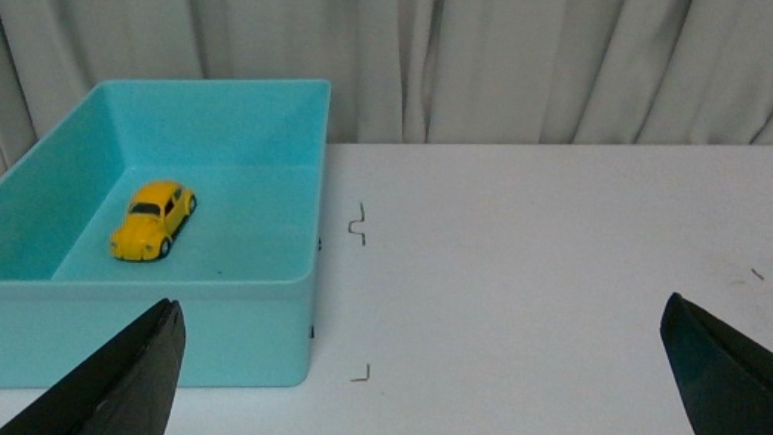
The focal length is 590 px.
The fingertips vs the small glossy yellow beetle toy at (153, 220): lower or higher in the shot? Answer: lower
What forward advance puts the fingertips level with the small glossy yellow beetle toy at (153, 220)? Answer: ~33.0 cm
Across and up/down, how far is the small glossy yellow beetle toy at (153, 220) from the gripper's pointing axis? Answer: 17.9 cm left, 20.5 cm down
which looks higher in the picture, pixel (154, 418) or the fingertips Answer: the fingertips
